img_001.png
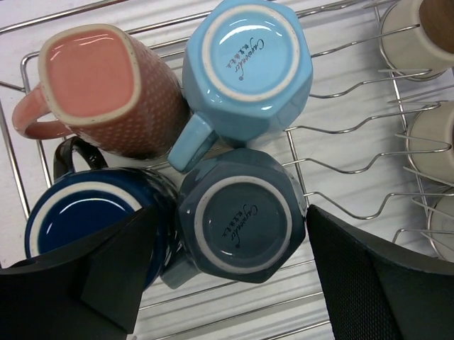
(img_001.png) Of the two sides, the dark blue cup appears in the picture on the left.
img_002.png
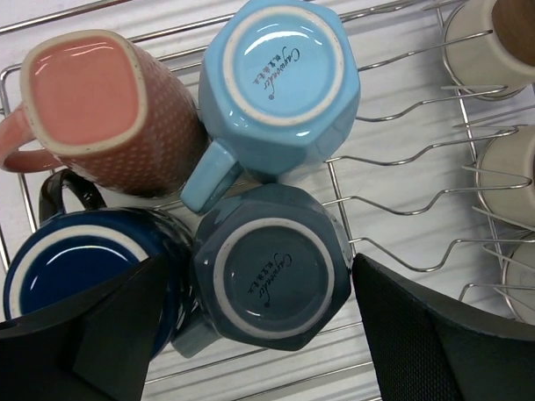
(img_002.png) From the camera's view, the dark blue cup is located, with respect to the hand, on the left.
